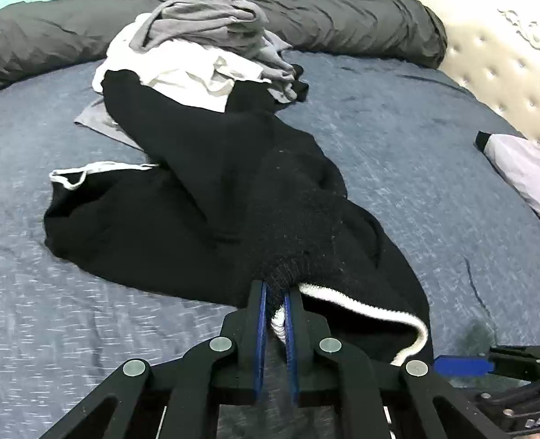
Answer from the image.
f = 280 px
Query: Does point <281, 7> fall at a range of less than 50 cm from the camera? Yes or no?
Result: no
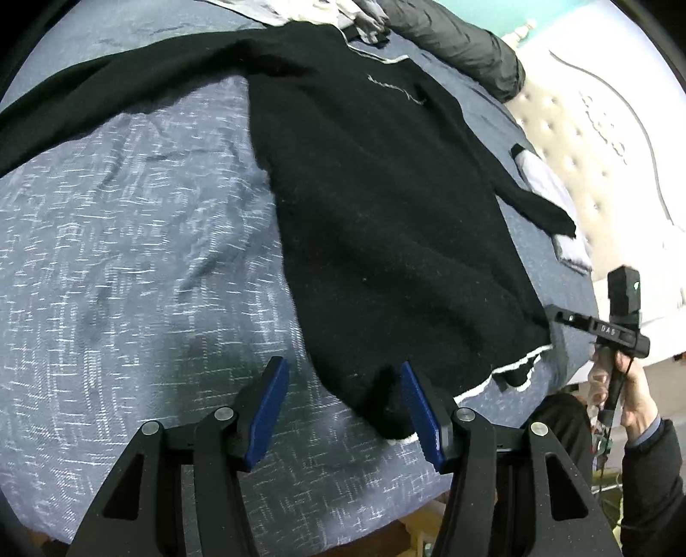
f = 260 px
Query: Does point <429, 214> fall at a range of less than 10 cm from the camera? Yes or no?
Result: no
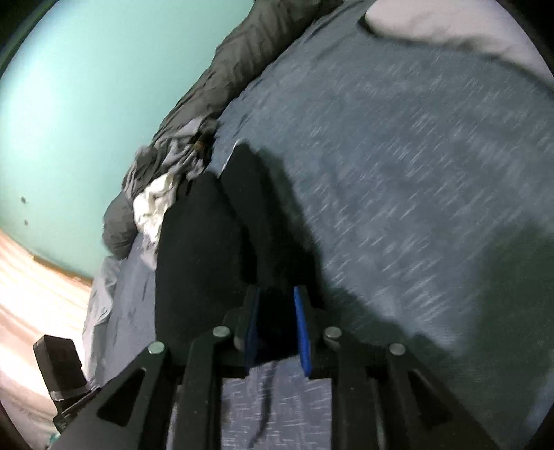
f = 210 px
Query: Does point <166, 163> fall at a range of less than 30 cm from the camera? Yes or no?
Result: no
